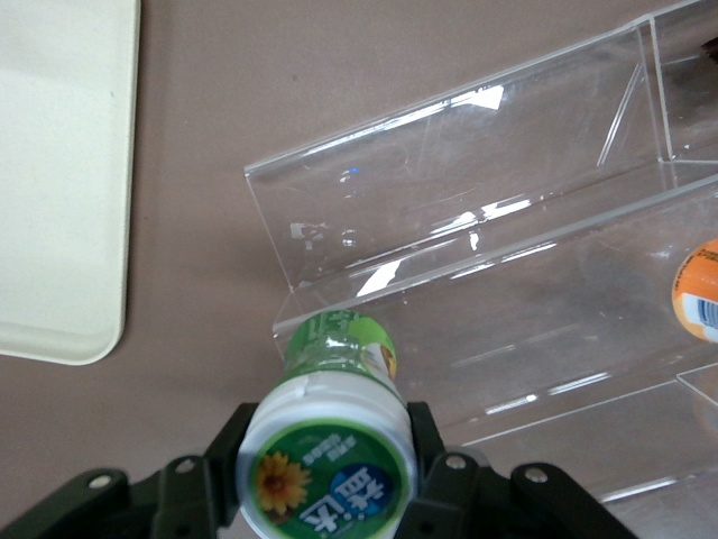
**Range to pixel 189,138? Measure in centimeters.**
about 27 cm

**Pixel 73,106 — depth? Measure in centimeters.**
about 27 cm

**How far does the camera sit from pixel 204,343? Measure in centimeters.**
about 30 cm

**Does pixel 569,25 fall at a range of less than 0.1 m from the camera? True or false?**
false

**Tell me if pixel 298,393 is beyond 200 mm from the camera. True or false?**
false

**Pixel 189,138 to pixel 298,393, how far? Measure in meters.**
about 0.21 m

